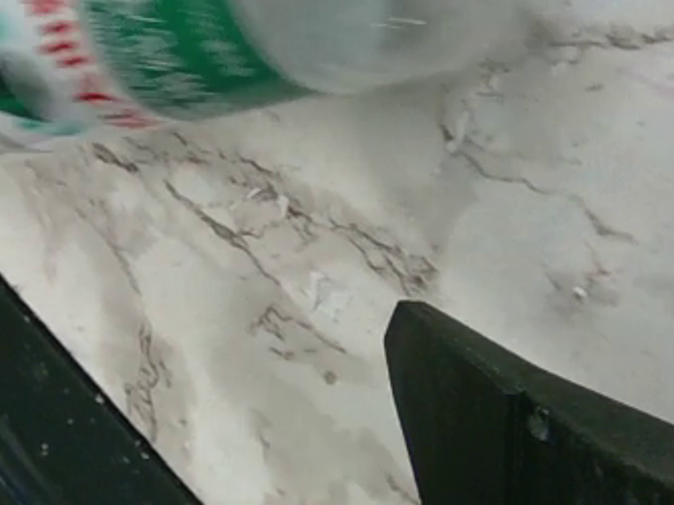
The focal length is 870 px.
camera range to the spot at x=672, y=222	22.9 cm
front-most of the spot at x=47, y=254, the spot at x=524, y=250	the spot at x=524, y=250
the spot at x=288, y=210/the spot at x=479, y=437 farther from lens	the spot at x=288, y=210
